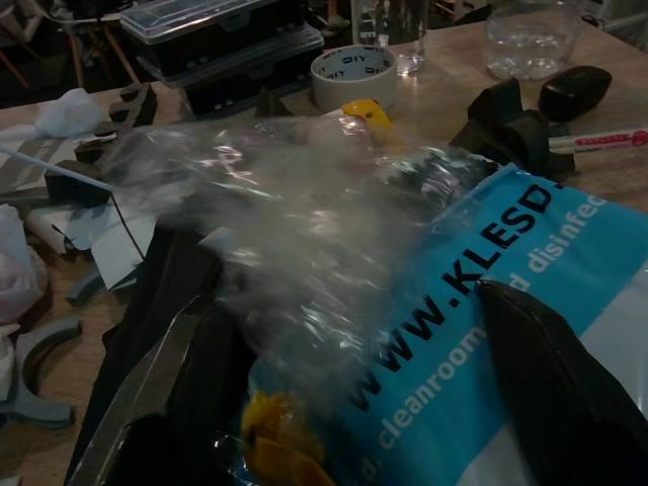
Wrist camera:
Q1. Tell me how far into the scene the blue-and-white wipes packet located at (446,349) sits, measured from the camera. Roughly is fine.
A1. The z-distance from the camera to the blue-and-white wipes packet located at (446,349) is 0.10 metres.

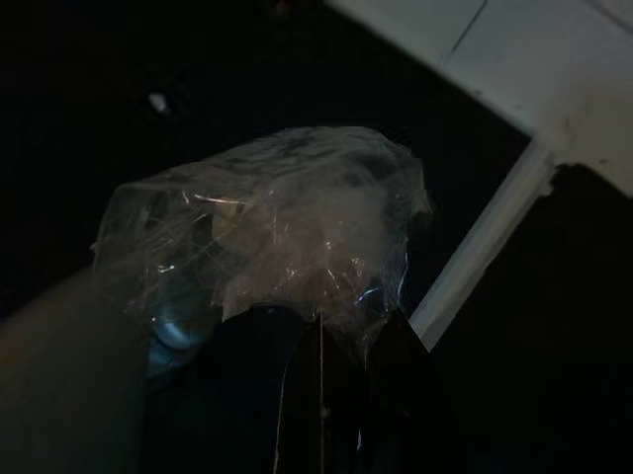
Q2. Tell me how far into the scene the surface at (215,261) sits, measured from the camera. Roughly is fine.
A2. The z-distance from the camera to the surface at (215,261) is 0.11 metres.

